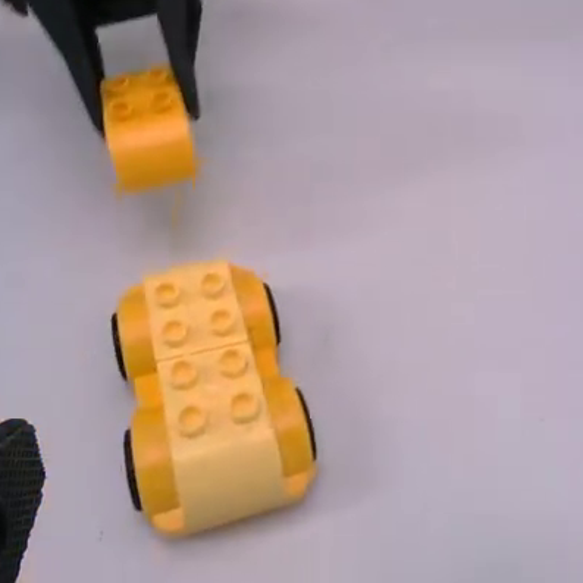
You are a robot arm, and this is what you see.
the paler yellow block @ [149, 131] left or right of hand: left
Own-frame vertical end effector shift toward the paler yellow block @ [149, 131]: up
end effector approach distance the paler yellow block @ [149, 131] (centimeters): 14
